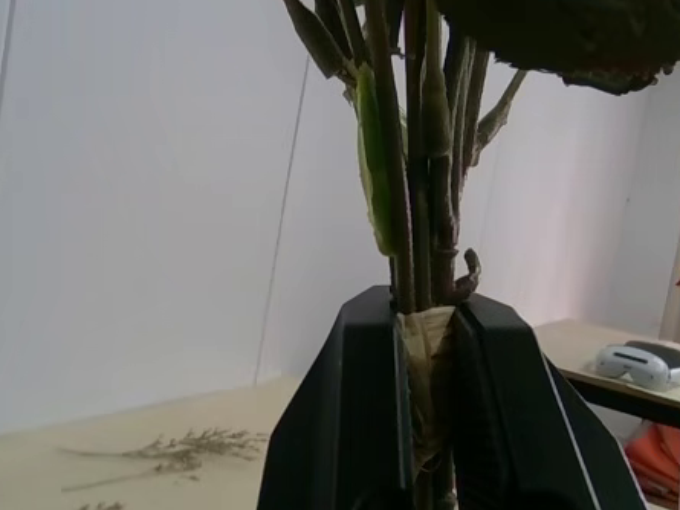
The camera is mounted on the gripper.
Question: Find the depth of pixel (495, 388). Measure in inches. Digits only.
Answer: 2.6

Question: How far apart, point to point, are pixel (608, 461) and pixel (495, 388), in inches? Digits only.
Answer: 0.6

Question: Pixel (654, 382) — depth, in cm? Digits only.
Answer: 104.2

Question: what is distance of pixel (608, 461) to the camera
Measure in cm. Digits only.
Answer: 6.1

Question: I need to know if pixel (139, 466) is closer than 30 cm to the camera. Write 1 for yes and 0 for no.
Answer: 0

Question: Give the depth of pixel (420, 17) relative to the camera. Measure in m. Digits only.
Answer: 0.086

